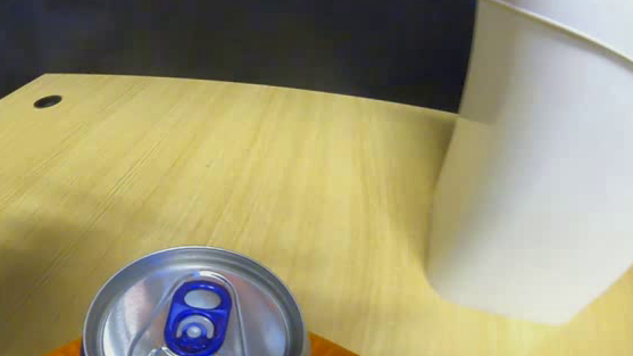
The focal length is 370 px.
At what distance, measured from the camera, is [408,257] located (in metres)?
0.281

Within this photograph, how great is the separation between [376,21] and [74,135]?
0.417 metres

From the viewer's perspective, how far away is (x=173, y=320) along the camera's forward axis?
0.090 m

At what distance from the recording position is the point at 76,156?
1.086 ft

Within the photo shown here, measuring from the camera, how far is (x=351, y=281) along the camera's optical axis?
25.4 centimetres

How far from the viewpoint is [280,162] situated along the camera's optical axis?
374 millimetres

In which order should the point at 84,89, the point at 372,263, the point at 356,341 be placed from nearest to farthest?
the point at 356,341
the point at 372,263
the point at 84,89

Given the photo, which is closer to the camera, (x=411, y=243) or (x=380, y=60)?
(x=411, y=243)

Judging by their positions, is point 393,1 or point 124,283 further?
point 393,1

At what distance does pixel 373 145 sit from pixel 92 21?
455 millimetres

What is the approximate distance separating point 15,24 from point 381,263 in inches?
27.09

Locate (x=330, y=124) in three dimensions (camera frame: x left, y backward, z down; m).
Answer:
(-0.019, -0.445, -0.073)

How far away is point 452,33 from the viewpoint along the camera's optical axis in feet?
1.411

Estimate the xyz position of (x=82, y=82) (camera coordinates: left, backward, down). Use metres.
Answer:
(0.371, -0.487, -0.184)

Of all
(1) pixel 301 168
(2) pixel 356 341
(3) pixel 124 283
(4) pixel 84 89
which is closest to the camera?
(3) pixel 124 283

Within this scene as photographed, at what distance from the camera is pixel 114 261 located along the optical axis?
0.757ft

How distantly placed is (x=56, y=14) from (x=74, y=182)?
1.217 feet

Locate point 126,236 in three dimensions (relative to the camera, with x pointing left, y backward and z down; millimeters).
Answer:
(147, -255, 54)

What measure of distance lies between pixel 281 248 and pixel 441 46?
0.371m

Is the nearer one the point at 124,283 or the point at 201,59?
the point at 124,283

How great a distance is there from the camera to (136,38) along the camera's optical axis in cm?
46.1

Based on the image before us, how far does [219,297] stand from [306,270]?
0.162m

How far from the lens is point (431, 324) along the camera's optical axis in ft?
0.761
